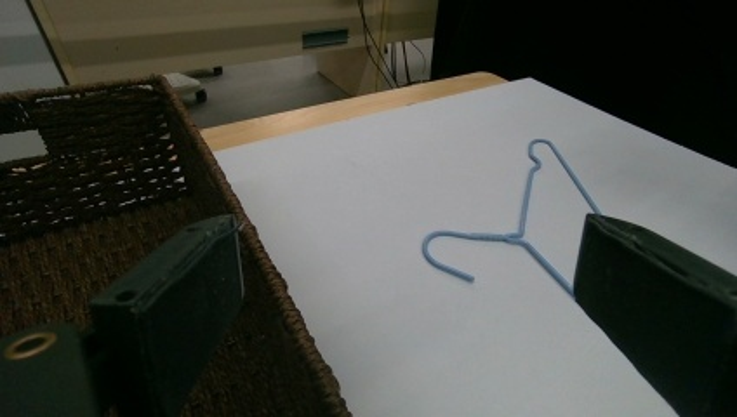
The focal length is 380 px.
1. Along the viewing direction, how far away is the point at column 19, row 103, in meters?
About 0.265 meters.
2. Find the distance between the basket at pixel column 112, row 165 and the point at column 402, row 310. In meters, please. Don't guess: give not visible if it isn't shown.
About 0.273 meters.
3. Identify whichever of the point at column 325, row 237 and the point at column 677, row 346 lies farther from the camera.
The point at column 325, row 237.
